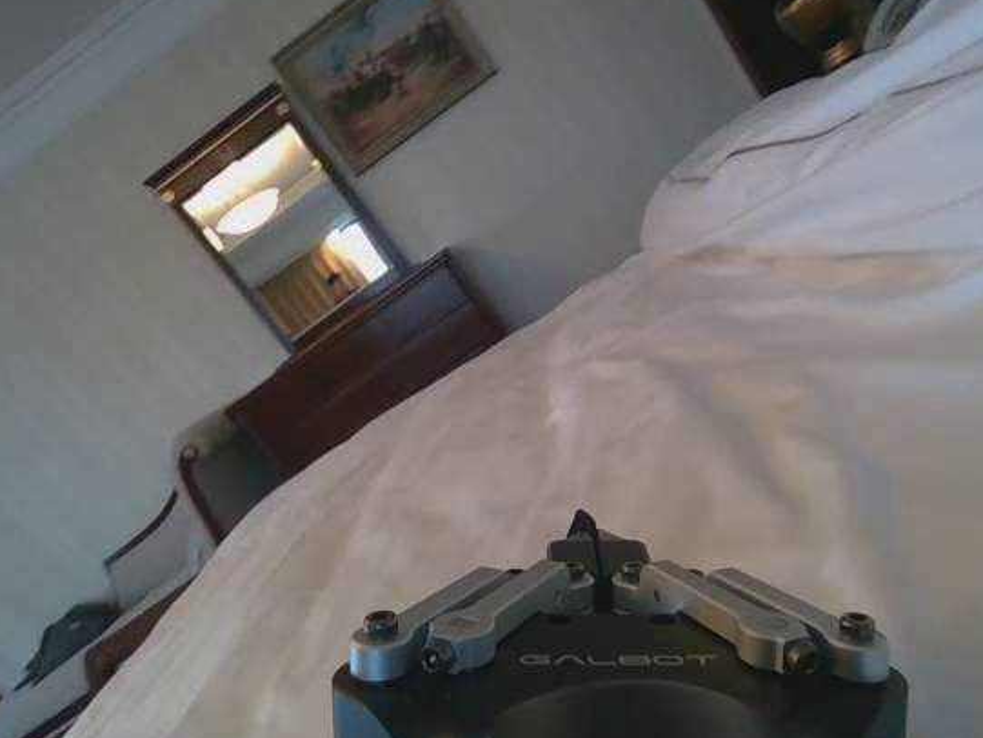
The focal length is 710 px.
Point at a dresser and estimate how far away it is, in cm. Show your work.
Pixel: (427, 324)
Edges: (251, 437), (475, 291)
Apparent span = sqrt((475 - 251)**2 + (437 - 291)**2) = 267 px
Actual span ~ 106.8 cm
Depth = focal length * actual span / apparent span = 710 * 106.8 / 267 = 284.0 cm
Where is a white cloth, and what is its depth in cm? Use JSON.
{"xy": [903, 433], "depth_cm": 33.1}
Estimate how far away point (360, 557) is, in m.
0.68
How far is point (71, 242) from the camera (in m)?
3.02
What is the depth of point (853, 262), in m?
0.59
